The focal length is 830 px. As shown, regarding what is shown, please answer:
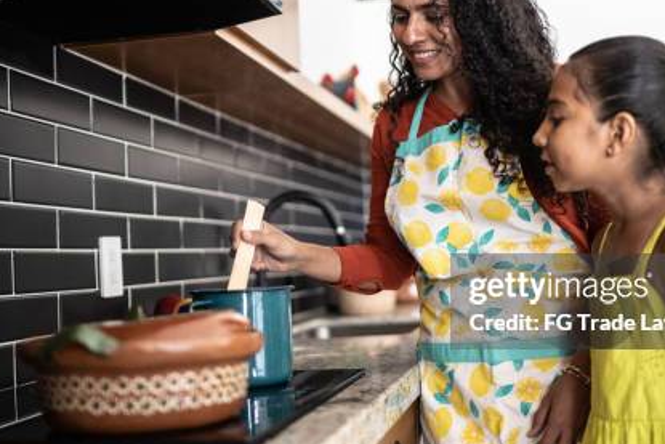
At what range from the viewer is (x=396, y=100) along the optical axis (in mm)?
1344

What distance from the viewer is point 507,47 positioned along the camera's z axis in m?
1.22

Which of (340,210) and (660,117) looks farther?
(340,210)

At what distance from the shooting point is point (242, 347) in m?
0.77

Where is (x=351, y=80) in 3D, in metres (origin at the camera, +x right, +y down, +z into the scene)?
(0.05, -0.39, 2.26)

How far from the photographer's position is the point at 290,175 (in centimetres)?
234

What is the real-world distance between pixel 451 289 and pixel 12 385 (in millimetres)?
611

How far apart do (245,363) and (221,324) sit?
0.24 ft

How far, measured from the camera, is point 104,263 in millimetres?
1342

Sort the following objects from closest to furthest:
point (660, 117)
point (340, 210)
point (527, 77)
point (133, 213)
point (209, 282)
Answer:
1. point (660, 117)
2. point (527, 77)
3. point (133, 213)
4. point (209, 282)
5. point (340, 210)

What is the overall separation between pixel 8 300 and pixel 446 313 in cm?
60

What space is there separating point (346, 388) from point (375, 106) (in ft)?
1.65

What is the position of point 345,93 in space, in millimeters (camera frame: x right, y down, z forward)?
(34, -339, 2188)

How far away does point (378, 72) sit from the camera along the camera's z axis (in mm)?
3814

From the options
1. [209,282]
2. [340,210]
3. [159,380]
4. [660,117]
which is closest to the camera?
[159,380]

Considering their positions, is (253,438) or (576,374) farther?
(576,374)

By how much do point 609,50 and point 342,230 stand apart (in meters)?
1.13

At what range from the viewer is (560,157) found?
1039mm

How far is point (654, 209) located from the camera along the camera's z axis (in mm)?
1023

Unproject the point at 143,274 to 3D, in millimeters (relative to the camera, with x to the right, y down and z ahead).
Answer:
(-331, 92, 1476)

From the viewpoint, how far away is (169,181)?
159 cm

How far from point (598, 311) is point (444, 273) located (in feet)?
0.71

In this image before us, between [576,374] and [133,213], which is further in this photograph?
[133,213]
